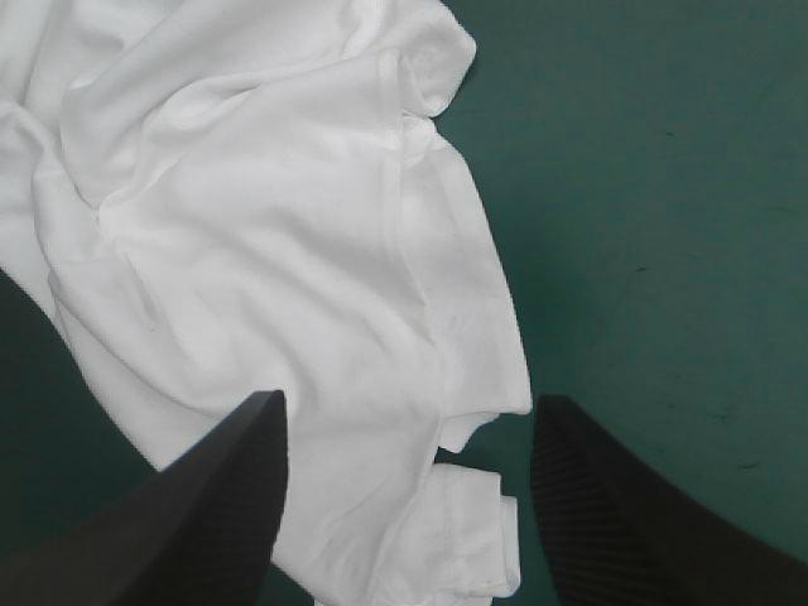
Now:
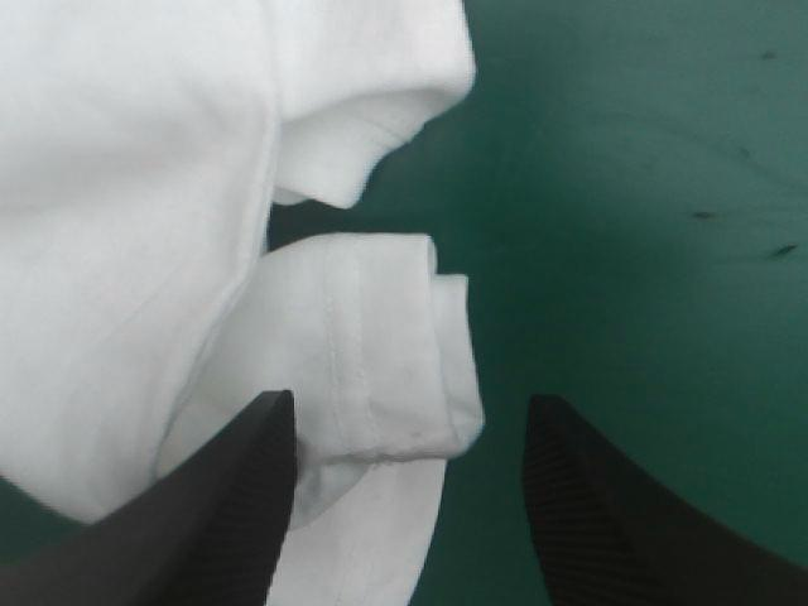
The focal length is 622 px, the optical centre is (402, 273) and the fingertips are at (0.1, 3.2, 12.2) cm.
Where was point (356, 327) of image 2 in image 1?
[461, 518]
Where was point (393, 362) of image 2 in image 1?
[478, 539]
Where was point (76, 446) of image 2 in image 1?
[331, 566]
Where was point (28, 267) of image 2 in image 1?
[300, 466]
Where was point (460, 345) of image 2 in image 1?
[512, 538]
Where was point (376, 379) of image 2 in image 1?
[470, 547]
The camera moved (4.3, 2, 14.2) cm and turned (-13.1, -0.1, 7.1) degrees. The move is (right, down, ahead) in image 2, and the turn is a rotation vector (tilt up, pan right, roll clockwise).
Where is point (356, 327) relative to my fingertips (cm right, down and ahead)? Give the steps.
In image 1: (461, 518)
Lens distortion: small
With the camera's turn undone = (461, 518) rotated by (13.1, 0.1, -7.1) degrees = (478, 357)
Parallax in x = 478 - 356 = 122 px
Pixels from centre = 478 - 402 = 76 px
Depth = (focal length × move right - pixels from centre × move ahead) / parallax = (622 × 4.3 - 76 × 14.2) / 122 = (2674.6 - 1079.2) / 122 = 1595.4 / 122 = 13.1 cm
Right of the camera = (x - centre x) × depth / focal length = (356 - 402) × 13.1 / 622 = -1.0 cm
Down from the camera = (y - centre y) × depth / focal length = (327 - 273) × 13.1 / 622 = 1.1 cm
From the fingertips = (right, down, depth) - fingertips = (-1.0, 1.1, 13.1) - (0.1, 3.2, 12.2) = (-1.1, -2.1, 0.9) cm
Between the fingers? maybe
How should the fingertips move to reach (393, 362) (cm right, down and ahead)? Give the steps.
In image 1: (478, 539)
Lens distortion: small
With the camera's turn undone = (478, 539) rotated by (13.1, 0.1, -7.1) degrees = (496, 373)
Parallax in x = 496 - 393 = 103 px
Pixels from centre = 496 - 402 = 94 px
Depth = (focal length × move right - pixels from centre × move ahead) / parallax = (622 × 4.3 - 94 × 14.2) / 103 = (2674.6 - 1334.8) / 103 = 1339.8 / 103 = 13.0 cm
Right of the camera = (x - centre x) × depth / focal length = (393 - 402) × 13.0 / 622 = -0.2 cm
Down from the camera = (y - centre y) × depth / focal length = (362 - 273) × 13.0 / 622 = 1.9 cm
From the fingertips = (right, down, depth) - fingertips = (-0.2, 1.9, 13.0) - (0.1, 3.2, 12.2) = (-0.3, -1.3, 0.8) cm
Between the fingers? maybe
